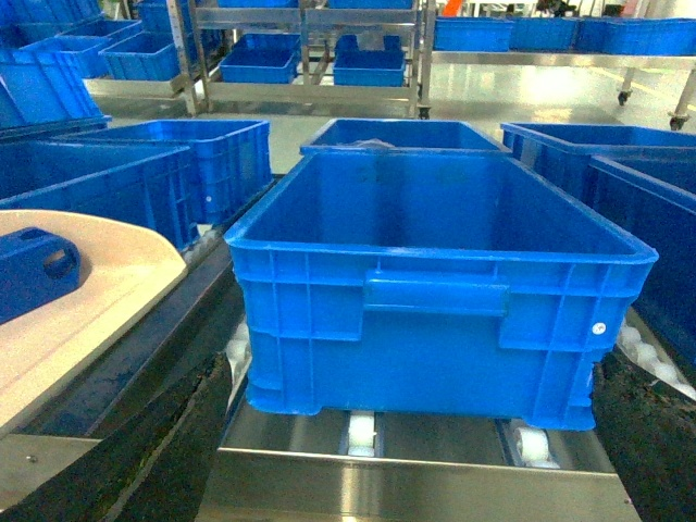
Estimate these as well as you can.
Measured from the camera, the point at 655,367 is 48.5 cm away.
Between the point at 33,384 and the point at 176,401, the more distant from the lens is the point at 33,384.
Given the point at 213,347 and the point at 419,467, the farther one from the lens is the point at 213,347.
